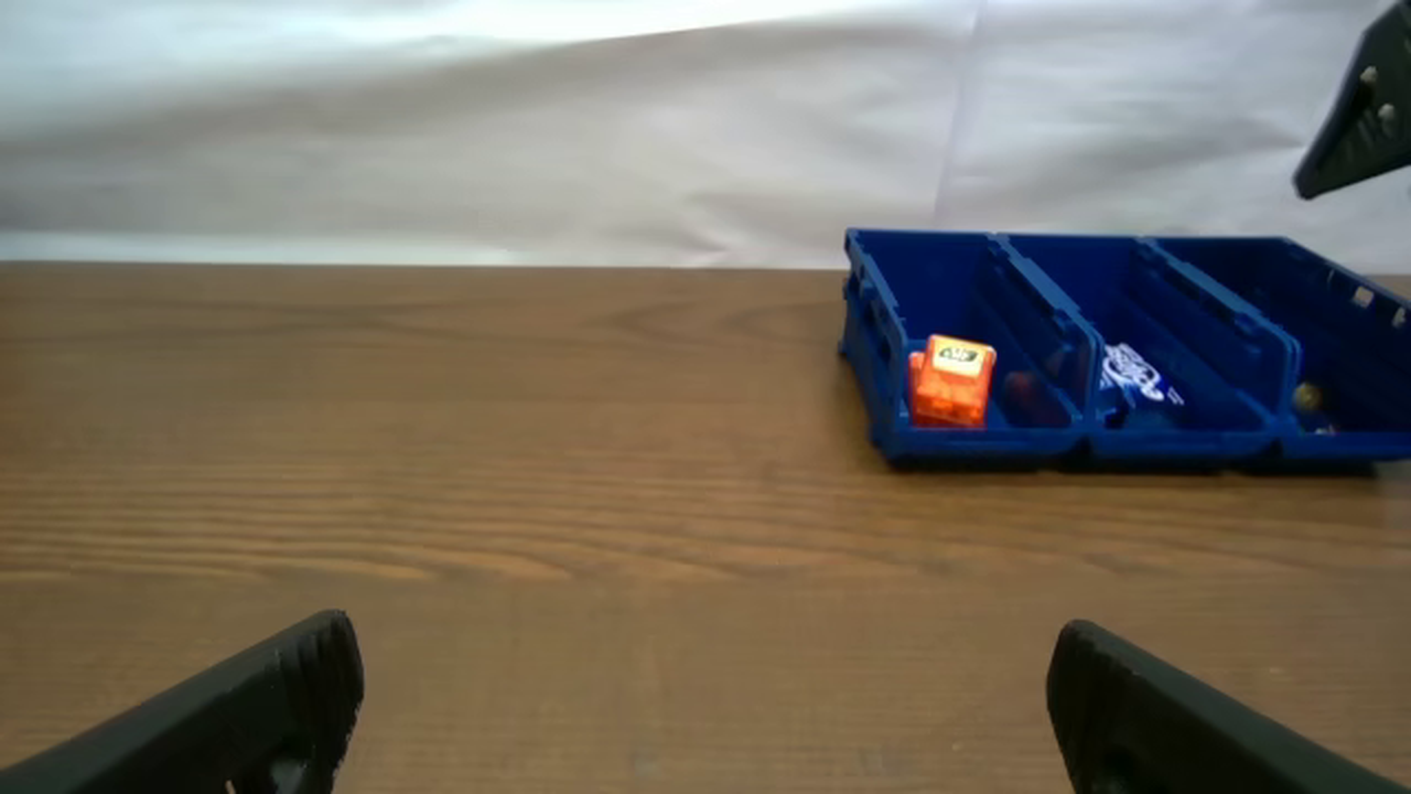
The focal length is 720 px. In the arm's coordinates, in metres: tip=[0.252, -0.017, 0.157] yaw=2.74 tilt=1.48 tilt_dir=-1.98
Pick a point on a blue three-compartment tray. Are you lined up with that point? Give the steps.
Blue three-compartment tray: at (1251, 320)
Spot straight below the gripper: below the picture
Error right in the picture ~ 0.279 m
Error up in the picture ~ 0.290 m
Picture right, in the arm's axes = (cos(yaw), sin(yaw)) = (cos(2.74), sin(2.74)) = (-0.920, 0.391)
Picture up, in the arm's axes = (-sin(yaw), cos(yaw)) = (-0.391, -0.920)
Move = error right * picture right + error up * picture up = 0.279 * (-0.920, 0.391) + 0.290 * (-0.391, -0.920) = (-0.370, -0.158) m
Target = tip + move = (0.252, -0.017) + (-0.370, -0.158) = (-0.118, -0.175) m
Distance to move = sqrt((-0.370)**2 + (-0.158)**2) = 0.402 m
Lined up (within 0.02 m)? 0.402 >= 0.02, so no
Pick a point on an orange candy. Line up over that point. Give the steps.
Orange candy: at (953, 371)
Spot straight below the gripper: below the picture
Error right in the picture ~ 0.130 m
Error up in the picture ~ 0.283 m
Picture right, in the arm's axes = (cos(yaw), sin(yaw)) = (cos(2.74), sin(2.74)) = (-0.920, 0.391)
Picture up, in the arm's axes = (-sin(yaw), cos(yaw)) = (-0.391, -0.920)
Move = error right * picture right + error up * picture up = 0.130 * (-0.920, 0.391) + 0.283 * (-0.391, -0.920) = (-0.230, -0.210) m
Target = tip + move = (0.252, -0.017) + (-0.230, -0.210) = (0.022, -0.227) m
Distance to move = sqrt((-0.230)**2 + (-0.210)**2) = 0.311 m
Lined up already (within 0.02 m)? 0.311 >= 0.02, so no
